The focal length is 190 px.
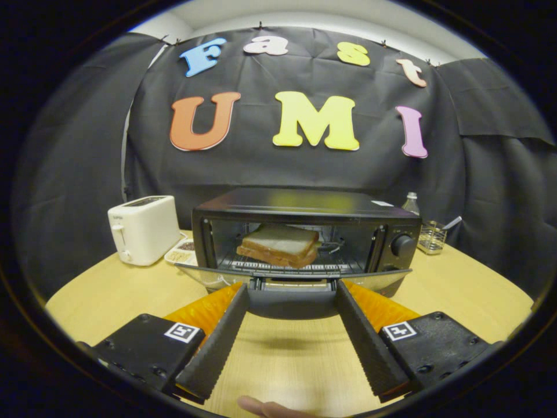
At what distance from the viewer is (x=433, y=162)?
0.663 meters

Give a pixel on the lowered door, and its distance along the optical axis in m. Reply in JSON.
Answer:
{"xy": [293, 278], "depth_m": 0.139}

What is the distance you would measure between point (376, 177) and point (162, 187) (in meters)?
0.864

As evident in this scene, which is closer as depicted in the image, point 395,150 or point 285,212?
point 285,212

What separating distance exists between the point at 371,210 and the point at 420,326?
0.691 ft

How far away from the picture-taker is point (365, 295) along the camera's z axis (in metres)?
0.109

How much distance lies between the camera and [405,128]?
63.9 cm

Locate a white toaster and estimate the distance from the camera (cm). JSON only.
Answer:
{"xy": [143, 229], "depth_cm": 36.2}

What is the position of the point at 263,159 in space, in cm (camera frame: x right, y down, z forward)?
(-5.6, -20.7, 67.1)

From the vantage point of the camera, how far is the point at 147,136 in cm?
64.4

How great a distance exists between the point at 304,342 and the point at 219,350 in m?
0.180

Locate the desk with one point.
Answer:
[90,302]

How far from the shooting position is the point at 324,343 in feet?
0.599

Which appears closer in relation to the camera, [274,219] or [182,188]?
[274,219]

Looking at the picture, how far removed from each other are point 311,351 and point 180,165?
77.1 cm

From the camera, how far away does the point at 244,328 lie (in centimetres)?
21.4

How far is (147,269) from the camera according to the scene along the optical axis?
34.5cm

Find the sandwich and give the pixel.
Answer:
(280, 243)

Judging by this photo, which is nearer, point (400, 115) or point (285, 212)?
point (285, 212)

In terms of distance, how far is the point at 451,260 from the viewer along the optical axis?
0.364 metres

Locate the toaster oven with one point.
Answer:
(306, 232)

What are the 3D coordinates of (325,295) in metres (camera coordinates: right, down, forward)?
(0.036, 0.077, 0.131)
